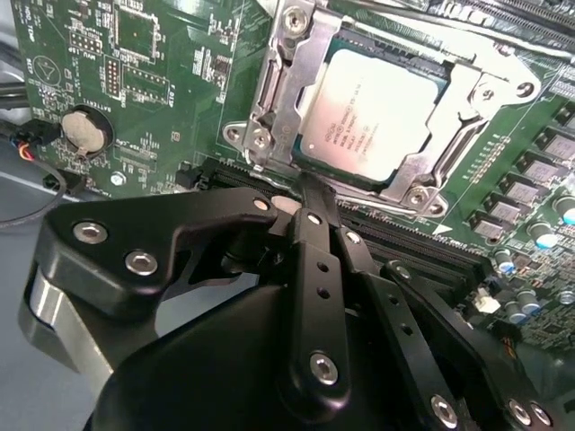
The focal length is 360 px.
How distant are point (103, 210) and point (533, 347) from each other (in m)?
0.233

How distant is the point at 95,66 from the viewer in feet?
0.486

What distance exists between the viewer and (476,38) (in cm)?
11.5

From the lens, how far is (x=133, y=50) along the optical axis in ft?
0.462

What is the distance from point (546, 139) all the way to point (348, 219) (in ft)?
0.266

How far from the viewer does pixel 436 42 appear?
11.7 centimetres

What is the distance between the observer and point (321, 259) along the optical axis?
0.322 ft

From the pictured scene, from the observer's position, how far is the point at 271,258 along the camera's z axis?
117 mm

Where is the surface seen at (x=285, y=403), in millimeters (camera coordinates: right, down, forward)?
(0, 34, 64)

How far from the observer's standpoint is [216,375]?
0.063m

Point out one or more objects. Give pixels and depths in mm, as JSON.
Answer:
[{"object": "socket", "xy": [278, 89], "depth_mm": 134}]

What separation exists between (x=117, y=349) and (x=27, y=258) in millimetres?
124

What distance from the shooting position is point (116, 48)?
142 millimetres

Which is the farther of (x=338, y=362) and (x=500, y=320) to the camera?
(x=500, y=320)

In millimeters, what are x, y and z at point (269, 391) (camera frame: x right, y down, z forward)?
(-3, 33, 65)

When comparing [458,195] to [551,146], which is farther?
[458,195]

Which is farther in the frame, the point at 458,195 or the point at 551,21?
the point at 458,195

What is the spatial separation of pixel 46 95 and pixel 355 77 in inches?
5.49
